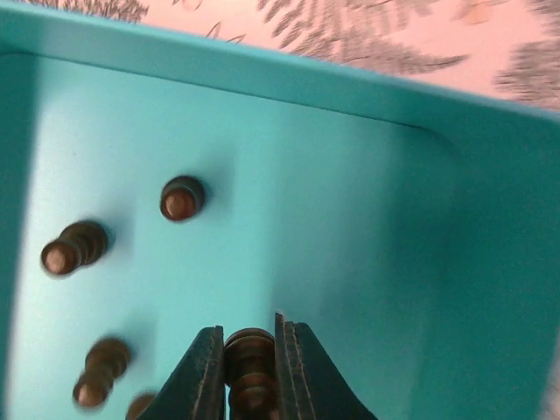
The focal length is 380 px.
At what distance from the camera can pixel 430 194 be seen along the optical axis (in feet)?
0.491

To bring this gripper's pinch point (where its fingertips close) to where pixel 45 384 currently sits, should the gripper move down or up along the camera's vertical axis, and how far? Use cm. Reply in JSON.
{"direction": "down", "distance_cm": 3.0}

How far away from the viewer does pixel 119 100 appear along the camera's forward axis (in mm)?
124

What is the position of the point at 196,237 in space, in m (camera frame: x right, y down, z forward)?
(-0.031, 0.010, 0.135)

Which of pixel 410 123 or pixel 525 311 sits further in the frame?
pixel 410 123

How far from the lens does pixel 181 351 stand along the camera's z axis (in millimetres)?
139

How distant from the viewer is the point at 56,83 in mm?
120

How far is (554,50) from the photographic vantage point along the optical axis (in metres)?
0.153

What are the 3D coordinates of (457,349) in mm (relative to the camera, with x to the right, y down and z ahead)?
(63, 50, 139)

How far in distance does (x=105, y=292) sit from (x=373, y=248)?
0.334 feet

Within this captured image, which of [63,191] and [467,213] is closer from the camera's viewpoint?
[63,191]

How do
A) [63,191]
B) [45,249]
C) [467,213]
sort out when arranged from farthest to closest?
[467,213] → [63,191] → [45,249]

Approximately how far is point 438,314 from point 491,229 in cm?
4.1

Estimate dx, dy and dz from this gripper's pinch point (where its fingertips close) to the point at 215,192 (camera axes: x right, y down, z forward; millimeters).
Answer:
(-17, -41, 39)

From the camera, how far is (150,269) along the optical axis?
0.438 ft

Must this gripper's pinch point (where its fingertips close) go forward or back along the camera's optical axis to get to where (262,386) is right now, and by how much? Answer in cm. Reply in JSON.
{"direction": "back", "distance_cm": 3.2}

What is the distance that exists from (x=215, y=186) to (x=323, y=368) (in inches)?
3.34

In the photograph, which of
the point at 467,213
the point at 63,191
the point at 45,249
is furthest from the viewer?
the point at 467,213

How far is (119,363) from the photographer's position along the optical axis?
12.7 centimetres

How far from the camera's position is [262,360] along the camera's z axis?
0.235 ft

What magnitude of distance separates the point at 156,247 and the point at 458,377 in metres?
0.116

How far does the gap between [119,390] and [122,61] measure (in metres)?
0.117

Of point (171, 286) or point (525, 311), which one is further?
point (171, 286)

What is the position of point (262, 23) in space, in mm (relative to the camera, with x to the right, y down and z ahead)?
(-6, -66, 132)

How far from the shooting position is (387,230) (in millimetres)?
148

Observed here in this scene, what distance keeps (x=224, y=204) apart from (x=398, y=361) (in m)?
0.096

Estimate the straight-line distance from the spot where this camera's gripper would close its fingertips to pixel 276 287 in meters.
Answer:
0.049
